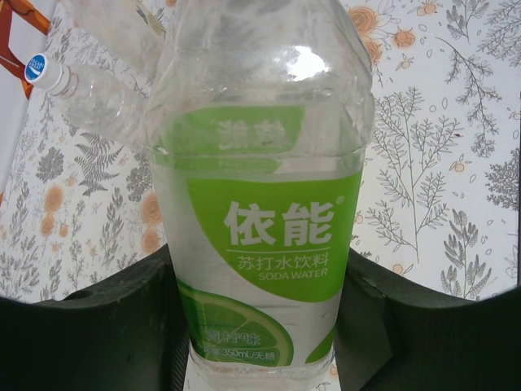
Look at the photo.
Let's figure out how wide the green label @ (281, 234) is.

roughly 36 mm

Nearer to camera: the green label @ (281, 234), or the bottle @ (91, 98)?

the green label

